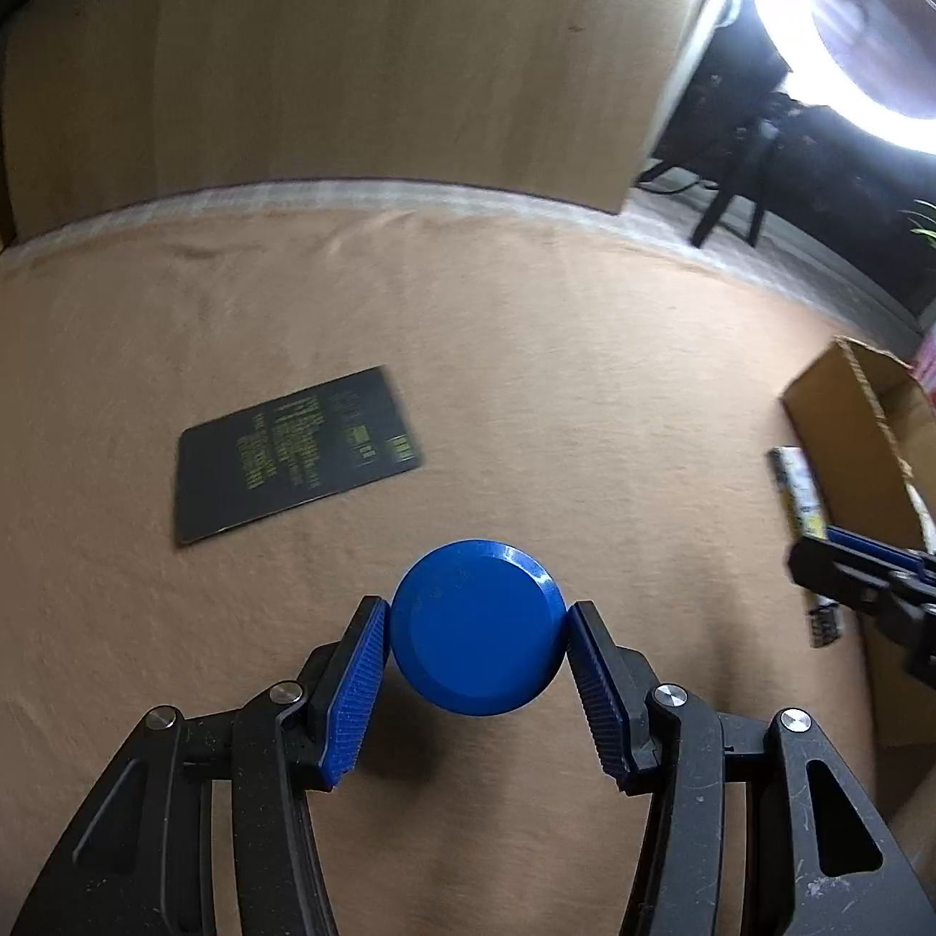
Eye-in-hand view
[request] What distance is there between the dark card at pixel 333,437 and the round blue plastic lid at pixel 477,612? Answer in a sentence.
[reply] Measured in 3D, the distance from the dark card at pixel 333,437 to the round blue plastic lid at pixel 477,612 is 9.6 cm.
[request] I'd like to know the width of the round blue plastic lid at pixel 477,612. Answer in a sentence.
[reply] Measured across, the round blue plastic lid at pixel 477,612 comes to 4.7 cm.
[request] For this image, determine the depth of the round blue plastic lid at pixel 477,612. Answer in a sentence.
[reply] Looking through the camera, the round blue plastic lid at pixel 477,612 is about 11.5 cm away.
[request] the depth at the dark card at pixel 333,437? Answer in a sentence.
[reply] The depth of the dark card at pixel 333,437 is 17.0 cm.
